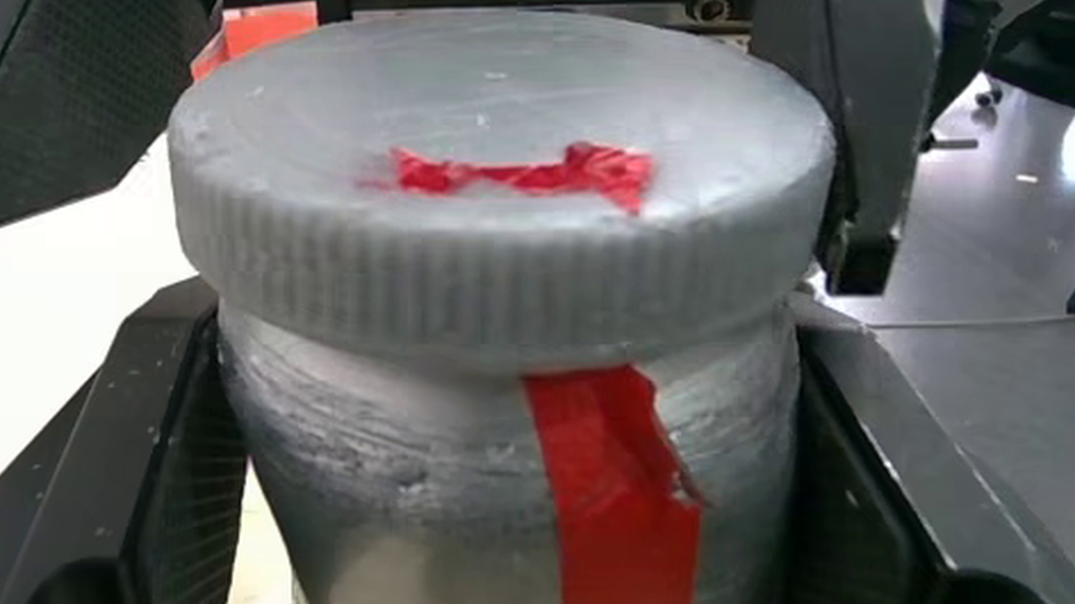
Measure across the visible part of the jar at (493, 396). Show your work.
Physical size ≈ 4.4 cm
Endpoints: (231, 396), (796, 396)
Size in pixels = 796 - 231 = 565 px
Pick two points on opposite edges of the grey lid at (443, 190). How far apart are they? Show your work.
Physical size ≈ 4.6 cm
Endpoints: (174, 190), (825, 190)
Size in pixels = 825 - 174 = 651 px
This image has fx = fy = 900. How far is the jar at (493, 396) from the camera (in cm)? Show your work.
Depth = focal length · physical size / size in pixels = 900 · 4.4 / 565 = 7.0 cm
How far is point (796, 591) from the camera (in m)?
0.073
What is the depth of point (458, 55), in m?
0.082
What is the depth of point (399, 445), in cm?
6.2
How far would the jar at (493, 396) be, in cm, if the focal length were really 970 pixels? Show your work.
Depth = focal length · physical size / size in pixels = 970 · 4.4 / 565 = 7.6 cm
